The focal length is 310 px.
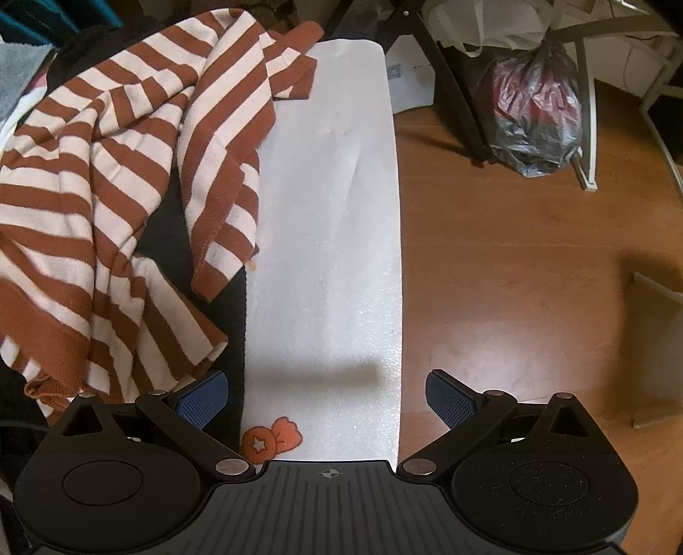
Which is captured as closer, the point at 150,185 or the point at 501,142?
the point at 150,185

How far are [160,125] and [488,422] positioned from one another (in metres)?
0.260

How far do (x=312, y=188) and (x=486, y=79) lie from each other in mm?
682

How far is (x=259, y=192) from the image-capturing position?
0.229 metres

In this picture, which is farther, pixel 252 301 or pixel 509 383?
pixel 509 383

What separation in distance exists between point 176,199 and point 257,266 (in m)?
0.075

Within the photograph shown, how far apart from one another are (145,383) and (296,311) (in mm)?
110

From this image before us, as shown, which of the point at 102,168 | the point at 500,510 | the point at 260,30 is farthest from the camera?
the point at 260,30

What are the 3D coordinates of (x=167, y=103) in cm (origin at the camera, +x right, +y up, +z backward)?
(-12.5, 15.3, -19.6)

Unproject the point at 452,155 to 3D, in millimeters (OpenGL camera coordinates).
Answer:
(337, 379, -748)

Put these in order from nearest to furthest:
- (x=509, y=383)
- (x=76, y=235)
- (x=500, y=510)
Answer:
(x=500, y=510), (x=76, y=235), (x=509, y=383)

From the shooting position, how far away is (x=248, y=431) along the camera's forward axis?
187 millimetres

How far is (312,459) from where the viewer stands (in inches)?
7.07

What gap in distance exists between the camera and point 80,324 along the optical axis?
0.151m

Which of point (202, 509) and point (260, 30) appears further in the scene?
point (260, 30)

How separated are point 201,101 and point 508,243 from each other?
728 millimetres

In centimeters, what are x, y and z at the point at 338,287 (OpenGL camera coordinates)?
(0.8, 0.6, -20.3)

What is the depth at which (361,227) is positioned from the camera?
0.211 meters

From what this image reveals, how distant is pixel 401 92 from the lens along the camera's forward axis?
27.89 inches

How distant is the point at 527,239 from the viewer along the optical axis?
67.8 cm

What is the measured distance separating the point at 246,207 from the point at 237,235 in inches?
0.80

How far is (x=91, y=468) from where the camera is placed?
0.144ft

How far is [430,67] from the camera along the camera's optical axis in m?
0.636
